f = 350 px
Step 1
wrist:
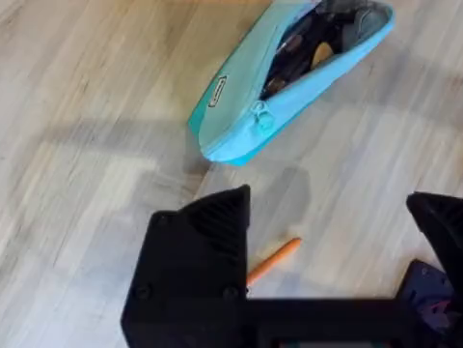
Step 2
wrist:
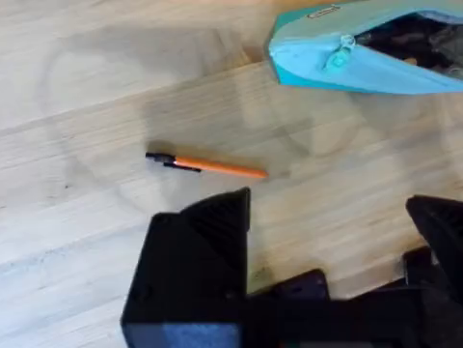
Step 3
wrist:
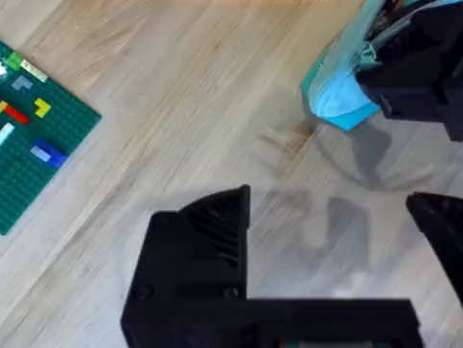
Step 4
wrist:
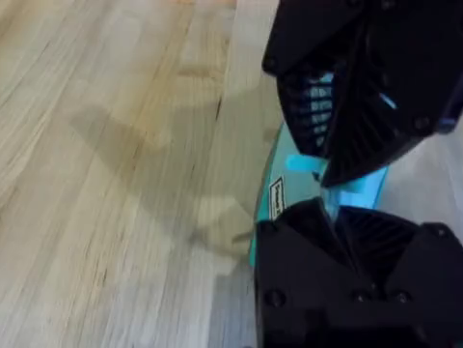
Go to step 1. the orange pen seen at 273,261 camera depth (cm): 39
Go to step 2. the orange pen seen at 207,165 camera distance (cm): 41
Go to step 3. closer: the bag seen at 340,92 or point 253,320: point 253,320
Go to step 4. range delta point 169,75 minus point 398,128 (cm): 22
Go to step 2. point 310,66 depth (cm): 36
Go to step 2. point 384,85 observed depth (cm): 38
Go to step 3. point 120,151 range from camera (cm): 39
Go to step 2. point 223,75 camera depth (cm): 40
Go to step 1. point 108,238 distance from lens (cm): 37
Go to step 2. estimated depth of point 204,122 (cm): 41
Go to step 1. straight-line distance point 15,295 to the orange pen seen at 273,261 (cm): 26
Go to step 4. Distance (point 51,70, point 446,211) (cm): 38
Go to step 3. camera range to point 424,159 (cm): 38
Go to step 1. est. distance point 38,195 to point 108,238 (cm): 8
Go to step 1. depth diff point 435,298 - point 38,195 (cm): 8
